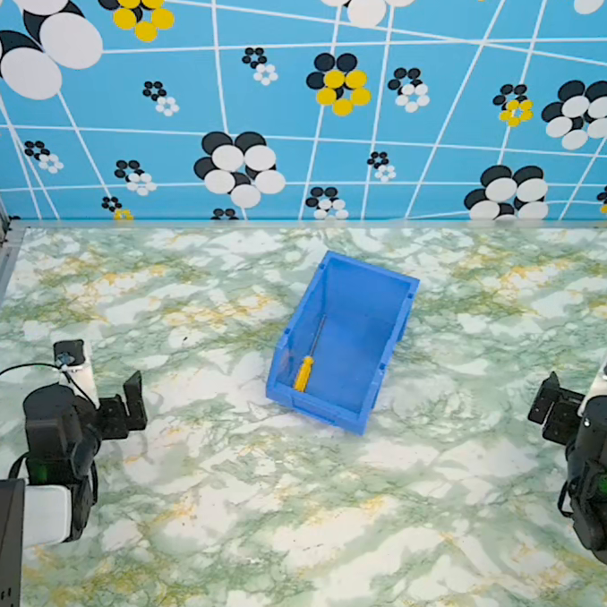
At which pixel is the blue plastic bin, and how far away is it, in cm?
(350, 318), 108.4 cm
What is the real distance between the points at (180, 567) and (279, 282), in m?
0.49
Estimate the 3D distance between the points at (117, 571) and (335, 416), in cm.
34.8
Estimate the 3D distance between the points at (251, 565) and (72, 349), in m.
0.36
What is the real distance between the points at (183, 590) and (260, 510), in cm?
13.9
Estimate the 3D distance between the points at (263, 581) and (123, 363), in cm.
39.4
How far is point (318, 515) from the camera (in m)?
0.89
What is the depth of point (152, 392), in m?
1.00
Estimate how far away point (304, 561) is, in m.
0.85
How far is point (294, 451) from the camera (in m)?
0.94
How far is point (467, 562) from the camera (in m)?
0.85
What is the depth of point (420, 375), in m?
1.02
